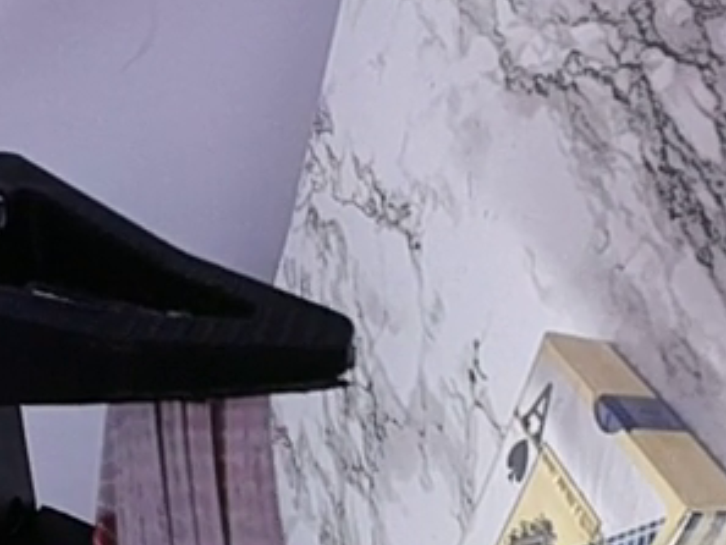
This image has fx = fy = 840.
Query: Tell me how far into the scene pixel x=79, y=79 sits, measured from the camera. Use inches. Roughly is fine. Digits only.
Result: 19
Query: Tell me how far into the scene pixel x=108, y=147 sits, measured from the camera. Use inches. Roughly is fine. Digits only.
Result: 20
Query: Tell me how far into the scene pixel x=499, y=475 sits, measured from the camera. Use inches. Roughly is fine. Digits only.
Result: 8
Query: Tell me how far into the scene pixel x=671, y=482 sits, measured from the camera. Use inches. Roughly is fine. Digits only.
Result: 6
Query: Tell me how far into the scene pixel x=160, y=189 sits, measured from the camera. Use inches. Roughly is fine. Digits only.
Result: 21
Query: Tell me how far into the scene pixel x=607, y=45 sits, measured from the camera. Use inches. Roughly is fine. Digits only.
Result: 9
